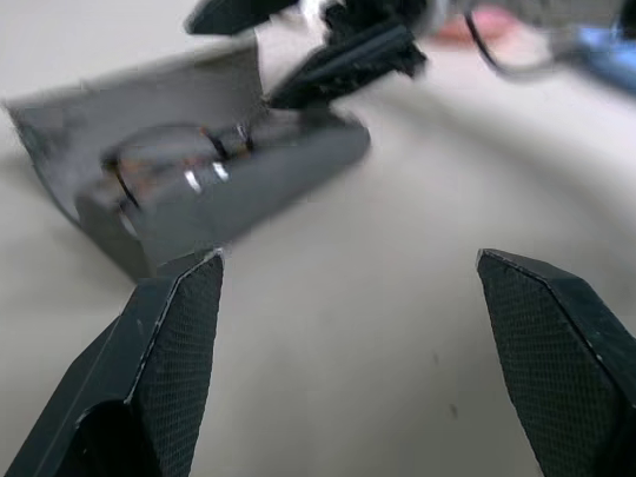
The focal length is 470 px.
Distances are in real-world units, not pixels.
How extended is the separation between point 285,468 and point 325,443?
0.63 inches

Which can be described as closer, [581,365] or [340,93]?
[581,365]

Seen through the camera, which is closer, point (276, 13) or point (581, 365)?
point (581, 365)

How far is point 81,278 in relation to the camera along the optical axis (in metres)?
0.190

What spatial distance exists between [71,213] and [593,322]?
8.48 inches

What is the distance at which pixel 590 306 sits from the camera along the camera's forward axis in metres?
0.072

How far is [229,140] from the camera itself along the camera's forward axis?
0.239 metres

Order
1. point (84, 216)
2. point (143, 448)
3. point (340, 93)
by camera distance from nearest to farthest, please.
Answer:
point (143, 448)
point (84, 216)
point (340, 93)

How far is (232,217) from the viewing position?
0.206m

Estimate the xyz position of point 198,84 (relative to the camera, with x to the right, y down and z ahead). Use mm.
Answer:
(-71, -92, 271)

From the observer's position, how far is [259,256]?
216 mm

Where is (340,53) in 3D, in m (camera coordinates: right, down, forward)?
(0.012, -0.093, 0.229)

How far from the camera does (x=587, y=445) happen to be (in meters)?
0.066

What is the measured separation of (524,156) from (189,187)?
0.234m

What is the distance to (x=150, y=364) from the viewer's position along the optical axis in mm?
62

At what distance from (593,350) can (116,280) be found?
6.94 inches

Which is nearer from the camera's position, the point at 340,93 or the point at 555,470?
the point at 555,470

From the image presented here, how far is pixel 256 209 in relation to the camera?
0.216 meters

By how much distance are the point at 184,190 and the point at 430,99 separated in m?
0.236

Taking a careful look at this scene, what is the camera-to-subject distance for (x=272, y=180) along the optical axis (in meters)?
0.219

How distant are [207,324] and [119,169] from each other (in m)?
0.155

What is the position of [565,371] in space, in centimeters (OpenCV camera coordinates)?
(3.7, 2.0, 7.0)

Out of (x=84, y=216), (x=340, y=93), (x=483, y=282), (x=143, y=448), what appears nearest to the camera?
(x=143, y=448)
